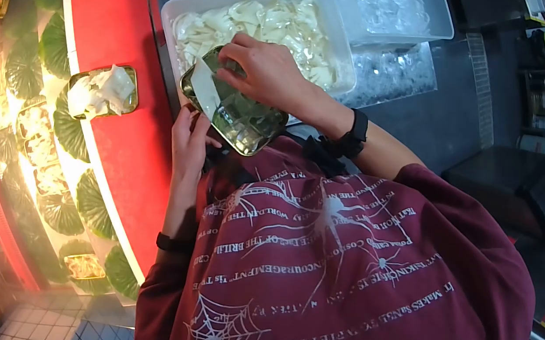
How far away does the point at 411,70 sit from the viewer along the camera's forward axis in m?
0.685

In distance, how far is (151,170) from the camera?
0.578 meters

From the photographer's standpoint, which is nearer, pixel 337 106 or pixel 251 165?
pixel 337 106

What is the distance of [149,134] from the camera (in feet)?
1.834

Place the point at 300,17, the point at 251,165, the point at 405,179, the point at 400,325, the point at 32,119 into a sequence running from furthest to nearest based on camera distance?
the point at 32,119, the point at 300,17, the point at 251,165, the point at 405,179, the point at 400,325

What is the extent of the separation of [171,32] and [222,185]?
1.062ft

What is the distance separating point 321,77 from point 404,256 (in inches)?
17.00

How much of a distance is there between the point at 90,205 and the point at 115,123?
0.353 metres

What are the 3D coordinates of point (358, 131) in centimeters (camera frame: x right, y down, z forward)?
(11.6, -5.0, 34.8)

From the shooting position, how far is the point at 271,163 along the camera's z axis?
0.450m

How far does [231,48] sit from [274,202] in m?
0.210

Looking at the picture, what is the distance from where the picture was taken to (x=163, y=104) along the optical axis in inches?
21.75

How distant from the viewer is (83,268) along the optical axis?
2.560ft

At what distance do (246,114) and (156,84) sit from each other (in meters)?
0.258

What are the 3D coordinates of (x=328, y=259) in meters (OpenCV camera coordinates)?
(0.055, 0.085, 0.245)

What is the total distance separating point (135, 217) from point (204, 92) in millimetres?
385

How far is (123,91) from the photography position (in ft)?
1.586

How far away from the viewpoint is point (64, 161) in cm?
64.5

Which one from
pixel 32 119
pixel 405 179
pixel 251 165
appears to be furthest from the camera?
pixel 32 119

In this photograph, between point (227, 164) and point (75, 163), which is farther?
point (75, 163)

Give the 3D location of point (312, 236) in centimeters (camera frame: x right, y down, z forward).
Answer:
(4.4, 7.1, 28.2)

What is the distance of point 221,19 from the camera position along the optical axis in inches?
18.77

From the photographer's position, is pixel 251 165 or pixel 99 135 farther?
pixel 99 135
